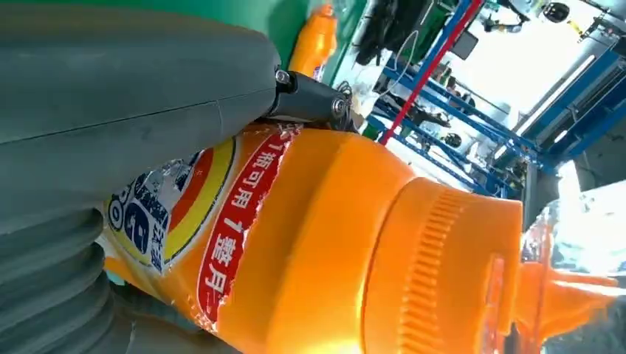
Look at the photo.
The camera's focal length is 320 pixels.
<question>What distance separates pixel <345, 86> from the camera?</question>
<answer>1.034 m</answer>
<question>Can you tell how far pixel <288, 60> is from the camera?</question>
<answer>0.617 m</answer>
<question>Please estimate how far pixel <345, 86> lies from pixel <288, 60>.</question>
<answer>0.448 m</answer>
